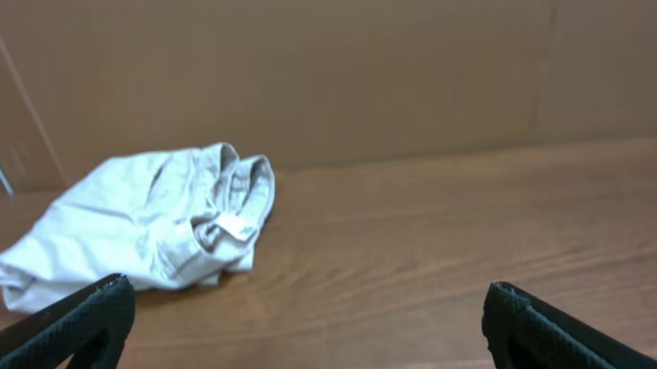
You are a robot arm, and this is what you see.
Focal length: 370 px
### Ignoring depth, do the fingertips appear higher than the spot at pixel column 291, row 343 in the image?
Yes.

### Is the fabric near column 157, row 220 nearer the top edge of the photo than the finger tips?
Yes.

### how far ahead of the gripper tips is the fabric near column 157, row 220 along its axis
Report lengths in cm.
29.5cm.

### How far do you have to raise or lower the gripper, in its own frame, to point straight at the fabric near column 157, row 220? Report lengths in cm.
Down 18.1cm.

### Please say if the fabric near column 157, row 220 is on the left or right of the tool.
Left.

